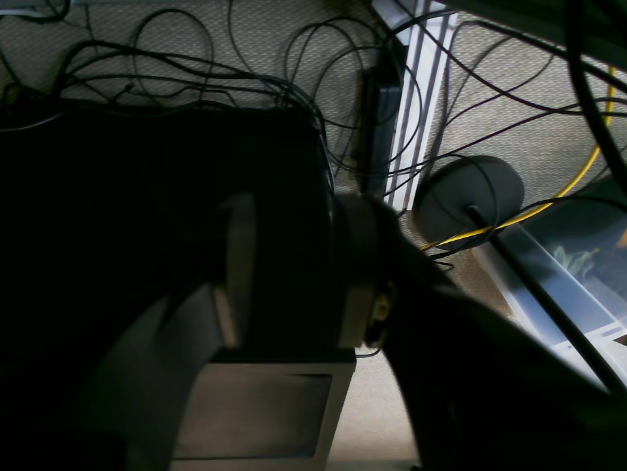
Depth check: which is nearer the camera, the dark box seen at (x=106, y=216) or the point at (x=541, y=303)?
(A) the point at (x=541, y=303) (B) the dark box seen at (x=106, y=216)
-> (B)
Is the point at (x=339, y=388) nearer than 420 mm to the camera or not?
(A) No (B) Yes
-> (B)
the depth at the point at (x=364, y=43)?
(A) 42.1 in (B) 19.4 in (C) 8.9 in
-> (B)
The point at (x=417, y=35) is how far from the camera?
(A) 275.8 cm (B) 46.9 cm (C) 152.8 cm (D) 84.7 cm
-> (B)
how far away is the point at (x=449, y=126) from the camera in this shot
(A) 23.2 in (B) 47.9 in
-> (A)
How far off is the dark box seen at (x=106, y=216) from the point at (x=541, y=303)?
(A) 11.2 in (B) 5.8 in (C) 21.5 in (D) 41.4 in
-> (C)
